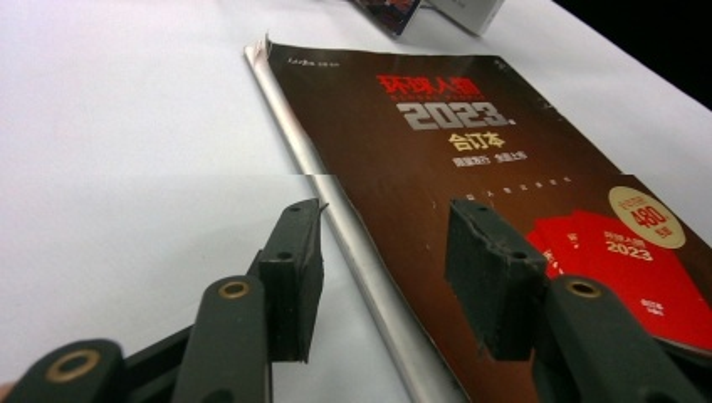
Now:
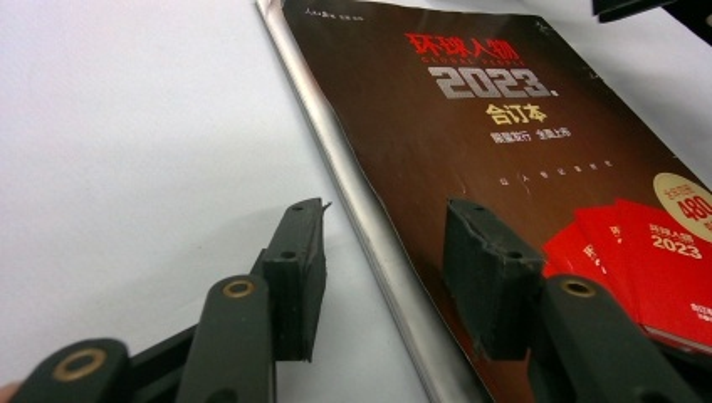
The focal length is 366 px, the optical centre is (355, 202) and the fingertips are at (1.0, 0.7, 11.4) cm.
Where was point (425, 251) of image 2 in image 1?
[402, 257]
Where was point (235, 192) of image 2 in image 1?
[232, 210]
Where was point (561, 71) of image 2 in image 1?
[518, 103]
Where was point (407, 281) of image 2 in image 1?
[383, 282]
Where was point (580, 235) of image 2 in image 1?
[540, 242]
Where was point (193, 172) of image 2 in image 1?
[194, 195]
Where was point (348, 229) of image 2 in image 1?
[331, 239]
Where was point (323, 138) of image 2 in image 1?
[305, 166]
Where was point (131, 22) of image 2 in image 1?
[136, 74]
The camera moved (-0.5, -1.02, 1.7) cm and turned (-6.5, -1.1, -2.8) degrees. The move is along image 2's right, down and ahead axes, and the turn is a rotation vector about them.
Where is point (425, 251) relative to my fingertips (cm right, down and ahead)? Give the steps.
Same point in image 1: (402, 257)
Lens distortion: small
Without the rotation = (402, 257) rotated by (6.5, 1.1, 2.8) degrees = (407, 218)
Parallax in y = 218 − 251 = -33 px
Pixels from centre = 218 − 202 = 16 px
Depth = (focal length × move down − pixels from centre × move ahead) / parallax = (366 × (-1.02) − 16 × 1.7) / (-33) = (-373.32 − 27.2) / (-33) = -400.52 / (-33) = 12.1 cm
Right of the camera = (x − centre x) × depth / focal length = (425 − 355) × 12.1 / 366 = 2.3 cm
Down from the camera = (y − centre y) × depth / focal length = (251 − 202) × 12.1 / 366 = 1.6 cm
Offset = (right, down, depth) − fingertips = (2.3, 1.6, 12.1) − (1.0, 0.7, 11.4) = (1.3, 0.9, 0.7) cm
Is that point where the fingertips would close? maybe
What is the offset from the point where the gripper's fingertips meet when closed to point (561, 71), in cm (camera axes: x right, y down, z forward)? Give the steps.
Same point in image 1: (518, 103)
Lens distortion: small
Without the rotation = (518, 103) rotated by (6.5, 1.1, 2.8) degrees = (539, 64)
Parallax in x = 539 − 561 = -22 px
Pixels from centre = 539 − 355 = 184 px
Depth = (focal length × move right − pixels from centre × move ahead) / parallax = (366 × (-0.5) − 184 × 1.7) / (-22) = (-183 − 312.8) / (-22) = -495.8 / (-22) = 22.5 cm
Right of the camera = (x − centre x) × depth / focal length = (561 − 355) × 22.5 / 366 = 12.7 cm
Down from the camera = (y − centre y) × depth / focal length = (71 − 202) × 22.5 / 366 = -8.1 cm
Offset = (right, down, depth) − fingertips = (12.7, -8.1, 22.5) − (1.0, 0.7, 11.4) = (11.7, -8.8, 11.1) cm
Is that point where the fingertips would close? no
